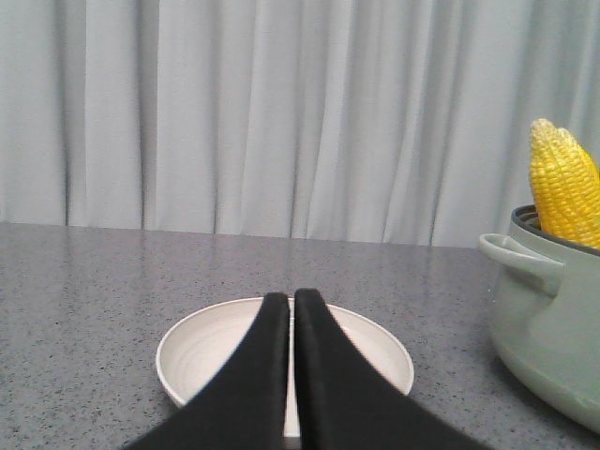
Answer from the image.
Approach-axis distance from fingertips to the cream plate, please.
A) 41.0cm
B) 22.2cm
C) 75.7cm
B
How far laterally do the gripper fingers have to travel to be aligned with the corn?
A) 20.7cm to the right
B) 20.7cm to the left
A
The gripper must shift which way to line up with the cream plate, left or right?
A) right
B) left
B
According to the camera on the gripper, do we move up or down to point at the cream plate?
A) down
B) up
A
How far ahead of your fingertips is the corn, counting only the way the gripper faces?
A) 12.7cm
B) 72.7cm
C) 40.6cm
D) 22.7cm
D
